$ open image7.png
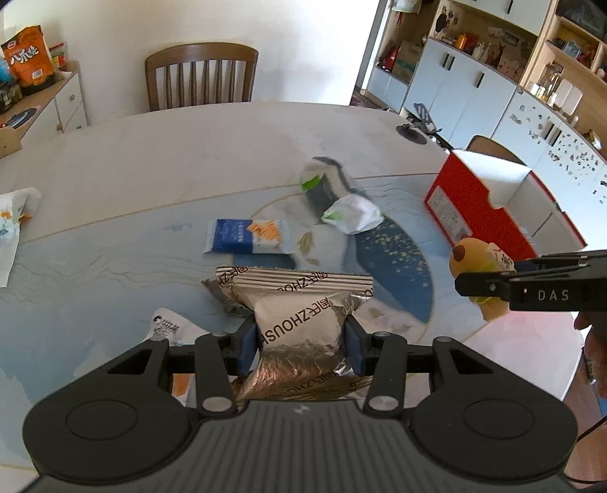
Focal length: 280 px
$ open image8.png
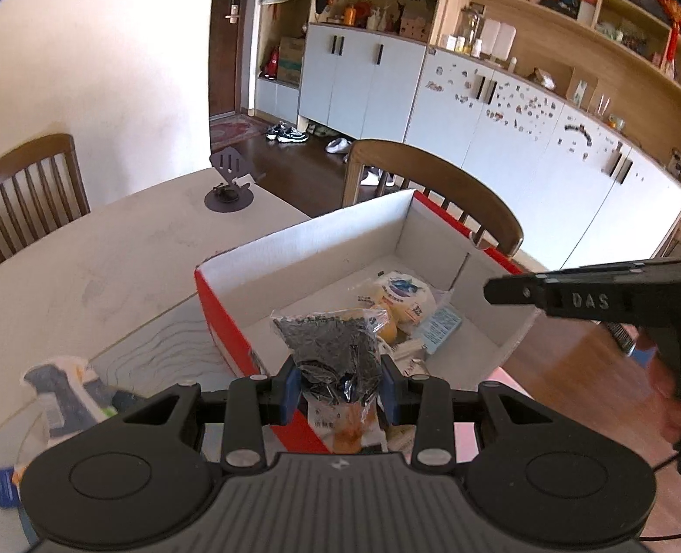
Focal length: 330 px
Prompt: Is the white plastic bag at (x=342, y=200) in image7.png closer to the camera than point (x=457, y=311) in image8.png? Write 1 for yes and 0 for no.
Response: 1

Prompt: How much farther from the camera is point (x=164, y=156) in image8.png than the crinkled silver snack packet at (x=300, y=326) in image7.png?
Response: 95.1 centimeters

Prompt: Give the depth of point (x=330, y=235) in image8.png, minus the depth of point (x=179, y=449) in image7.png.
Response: 30.3 centimeters

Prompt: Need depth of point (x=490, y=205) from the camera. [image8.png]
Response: 61.6 centimeters

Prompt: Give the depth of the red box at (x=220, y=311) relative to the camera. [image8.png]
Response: 23.4 centimeters

